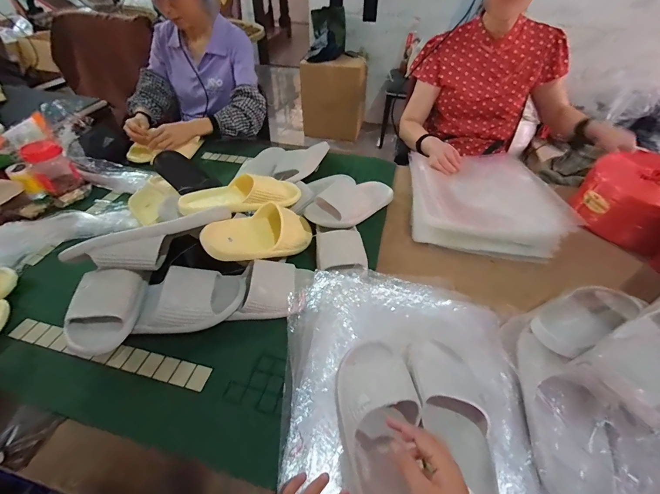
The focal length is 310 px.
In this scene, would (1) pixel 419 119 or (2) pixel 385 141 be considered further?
(2) pixel 385 141

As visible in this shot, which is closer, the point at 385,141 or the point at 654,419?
the point at 654,419

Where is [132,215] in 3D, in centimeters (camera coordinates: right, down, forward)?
(-46.9, -7.5, 74.3)

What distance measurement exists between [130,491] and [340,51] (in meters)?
2.273

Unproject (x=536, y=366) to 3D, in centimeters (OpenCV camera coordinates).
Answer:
(32.2, 18.7, 48.9)

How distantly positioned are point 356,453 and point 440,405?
0.148m

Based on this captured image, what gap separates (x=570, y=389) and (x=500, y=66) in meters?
0.916

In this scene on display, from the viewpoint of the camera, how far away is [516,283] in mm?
655

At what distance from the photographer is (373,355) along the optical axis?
0.520 metres

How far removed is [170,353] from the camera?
0.533 m

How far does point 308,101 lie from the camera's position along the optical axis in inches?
86.44

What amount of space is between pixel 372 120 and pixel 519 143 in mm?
999

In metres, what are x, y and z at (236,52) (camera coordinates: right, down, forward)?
(-0.304, -0.634, 1.019)

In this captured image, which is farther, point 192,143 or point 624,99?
point 624,99

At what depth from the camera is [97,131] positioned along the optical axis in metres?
0.974

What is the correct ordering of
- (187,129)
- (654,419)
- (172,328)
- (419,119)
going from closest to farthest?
(654,419)
(172,328)
(187,129)
(419,119)

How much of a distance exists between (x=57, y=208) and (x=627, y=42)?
8.878ft

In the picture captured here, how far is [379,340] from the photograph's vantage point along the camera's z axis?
0.537 meters

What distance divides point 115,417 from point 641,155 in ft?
4.243

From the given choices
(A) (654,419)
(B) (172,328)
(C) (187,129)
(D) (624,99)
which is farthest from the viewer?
(D) (624,99)

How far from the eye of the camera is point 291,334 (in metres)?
0.541

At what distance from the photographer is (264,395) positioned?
1.617 ft

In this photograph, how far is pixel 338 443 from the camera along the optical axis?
44.4 cm
